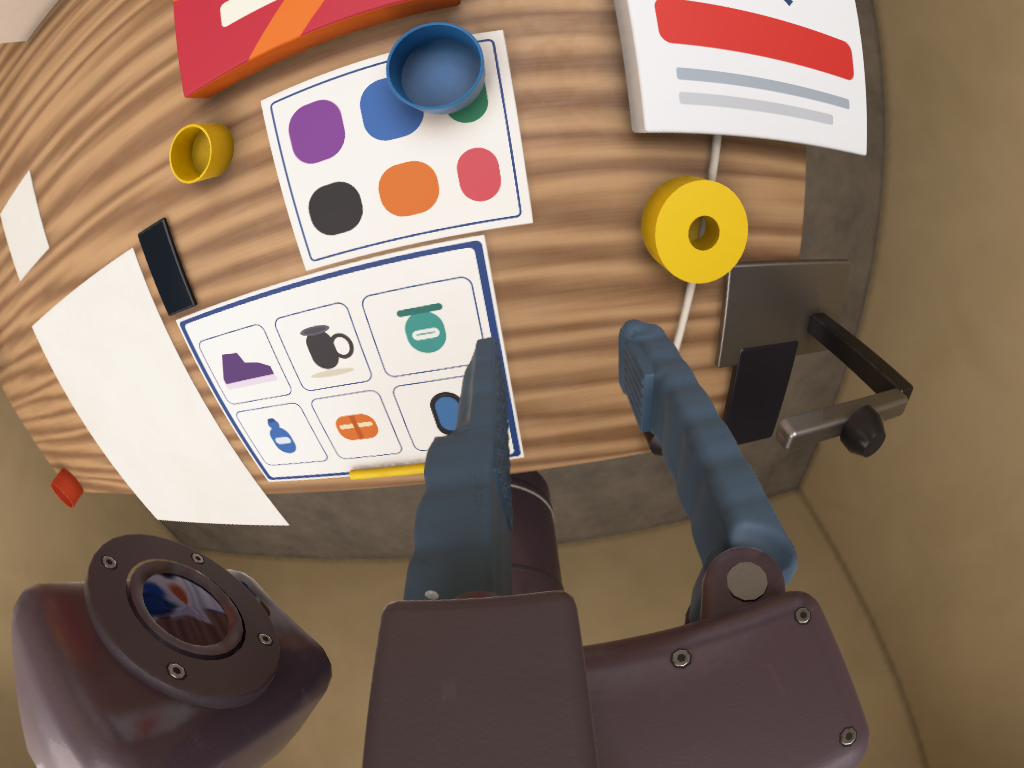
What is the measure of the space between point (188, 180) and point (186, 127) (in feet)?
0.229

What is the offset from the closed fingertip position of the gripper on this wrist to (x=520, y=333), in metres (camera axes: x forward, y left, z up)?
(0.327, -0.016, 0.059)

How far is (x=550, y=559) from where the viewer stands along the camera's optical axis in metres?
0.693

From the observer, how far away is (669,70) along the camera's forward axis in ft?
0.990

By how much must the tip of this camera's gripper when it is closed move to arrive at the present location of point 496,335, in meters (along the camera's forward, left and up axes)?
(0.324, 0.016, 0.056)

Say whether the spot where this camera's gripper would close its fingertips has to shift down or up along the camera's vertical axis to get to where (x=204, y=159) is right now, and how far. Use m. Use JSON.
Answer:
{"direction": "up", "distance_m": 0.287}

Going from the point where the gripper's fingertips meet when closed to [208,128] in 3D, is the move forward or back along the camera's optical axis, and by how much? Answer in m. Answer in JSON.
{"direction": "forward", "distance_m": 0.100}

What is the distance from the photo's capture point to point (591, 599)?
5.810 feet

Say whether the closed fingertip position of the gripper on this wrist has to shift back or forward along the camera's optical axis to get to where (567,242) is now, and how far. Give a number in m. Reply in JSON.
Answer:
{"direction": "forward", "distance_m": 0.259}

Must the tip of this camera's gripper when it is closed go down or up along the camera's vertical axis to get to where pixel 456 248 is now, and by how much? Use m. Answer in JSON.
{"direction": "up", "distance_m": 0.155}

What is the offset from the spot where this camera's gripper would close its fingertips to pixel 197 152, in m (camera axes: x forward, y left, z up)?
(0.139, 0.412, 0.297)

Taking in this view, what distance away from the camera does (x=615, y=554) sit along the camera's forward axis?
1966 millimetres

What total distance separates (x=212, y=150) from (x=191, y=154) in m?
0.084

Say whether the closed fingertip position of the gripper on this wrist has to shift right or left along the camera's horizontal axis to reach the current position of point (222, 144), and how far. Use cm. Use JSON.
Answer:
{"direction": "left", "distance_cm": 34.9}

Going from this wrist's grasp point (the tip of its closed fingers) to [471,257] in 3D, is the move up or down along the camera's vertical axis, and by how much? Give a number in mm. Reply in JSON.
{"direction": "up", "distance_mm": 145}

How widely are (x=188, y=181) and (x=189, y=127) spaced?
0.070 meters

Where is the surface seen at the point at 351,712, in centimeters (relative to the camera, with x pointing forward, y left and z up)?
(134.2, 77.8, -159.2)

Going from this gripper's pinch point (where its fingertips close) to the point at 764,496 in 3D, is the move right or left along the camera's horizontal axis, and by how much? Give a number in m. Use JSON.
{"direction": "right", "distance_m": 0.075}

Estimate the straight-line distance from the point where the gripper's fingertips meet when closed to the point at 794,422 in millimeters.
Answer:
325

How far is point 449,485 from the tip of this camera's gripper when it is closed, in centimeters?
9.8
